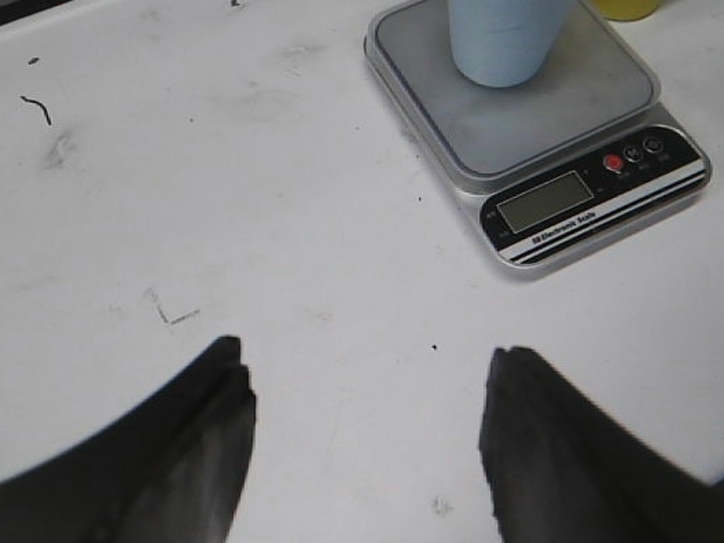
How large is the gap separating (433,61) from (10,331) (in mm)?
295

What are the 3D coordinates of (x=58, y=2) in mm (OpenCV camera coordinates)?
(-227, -201, 503)

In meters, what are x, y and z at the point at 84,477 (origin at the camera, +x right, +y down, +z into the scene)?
(-0.030, 0.022, 0.076)

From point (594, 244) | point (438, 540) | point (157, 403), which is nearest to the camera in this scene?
point (157, 403)

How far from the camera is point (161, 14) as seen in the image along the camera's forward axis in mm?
495

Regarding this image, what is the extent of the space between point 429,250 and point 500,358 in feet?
0.94

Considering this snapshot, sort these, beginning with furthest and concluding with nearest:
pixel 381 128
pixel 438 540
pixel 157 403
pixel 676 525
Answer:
pixel 381 128 → pixel 438 540 → pixel 157 403 → pixel 676 525

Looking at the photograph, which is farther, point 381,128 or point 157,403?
point 381,128

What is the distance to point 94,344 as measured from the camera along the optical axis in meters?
0.39

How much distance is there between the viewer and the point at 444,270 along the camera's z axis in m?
0.40

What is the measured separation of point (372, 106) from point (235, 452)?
14.45 inches

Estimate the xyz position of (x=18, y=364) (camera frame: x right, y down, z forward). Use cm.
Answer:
(-19.0, 5.1, 38.4)

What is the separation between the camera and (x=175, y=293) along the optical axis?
39.8 centimetres

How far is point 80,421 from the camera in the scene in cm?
36.9

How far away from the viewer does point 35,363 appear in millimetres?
384

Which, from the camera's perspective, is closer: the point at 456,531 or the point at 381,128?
the point at 456,531

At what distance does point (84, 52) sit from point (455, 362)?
1.117ft

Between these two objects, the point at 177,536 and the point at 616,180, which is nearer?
the point at 177,536

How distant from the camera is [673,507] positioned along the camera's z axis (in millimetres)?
72

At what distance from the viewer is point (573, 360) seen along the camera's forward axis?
1.213ft

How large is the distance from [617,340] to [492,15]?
0.19 metres

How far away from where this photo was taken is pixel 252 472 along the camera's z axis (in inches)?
13.91

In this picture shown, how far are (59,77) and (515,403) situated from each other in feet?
1.51
